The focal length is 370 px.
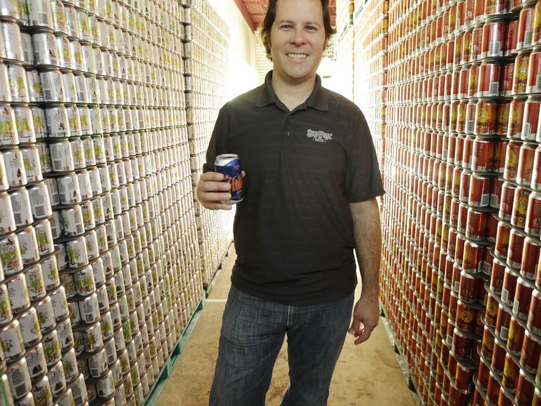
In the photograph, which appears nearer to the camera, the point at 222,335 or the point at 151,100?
the point at 222,335

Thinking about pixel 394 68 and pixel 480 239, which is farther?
pixel 394 68

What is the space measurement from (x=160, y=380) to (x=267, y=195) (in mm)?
1813

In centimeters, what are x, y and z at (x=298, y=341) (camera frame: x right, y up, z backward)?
(11, -53, -147)

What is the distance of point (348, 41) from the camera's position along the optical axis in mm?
5337

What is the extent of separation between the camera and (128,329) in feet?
6.92

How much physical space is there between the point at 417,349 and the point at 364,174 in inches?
56.2

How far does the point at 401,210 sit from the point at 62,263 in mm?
1996

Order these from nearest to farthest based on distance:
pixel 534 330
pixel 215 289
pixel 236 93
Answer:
pixel 534 330
pixel 215 289
pixel 236 93

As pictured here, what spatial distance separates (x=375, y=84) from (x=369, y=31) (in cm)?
59

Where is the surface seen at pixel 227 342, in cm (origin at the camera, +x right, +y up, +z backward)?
(-16, -52, -145)

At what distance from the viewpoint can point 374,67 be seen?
3.34 m

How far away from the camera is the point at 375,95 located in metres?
3.37

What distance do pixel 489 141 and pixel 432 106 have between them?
1.88 ft

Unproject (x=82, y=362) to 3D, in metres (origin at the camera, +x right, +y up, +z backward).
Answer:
(-0.84, -0.72, -1.80)

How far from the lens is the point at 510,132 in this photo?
1225mm

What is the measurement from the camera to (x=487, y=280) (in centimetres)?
150

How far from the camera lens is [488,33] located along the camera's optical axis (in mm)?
1313

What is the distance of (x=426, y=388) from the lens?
2116 mm

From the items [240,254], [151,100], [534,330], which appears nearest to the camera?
[534,330]

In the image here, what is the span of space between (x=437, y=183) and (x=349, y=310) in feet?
2.87

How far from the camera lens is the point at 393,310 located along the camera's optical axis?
2855 millimetres

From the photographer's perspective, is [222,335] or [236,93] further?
[236,93]
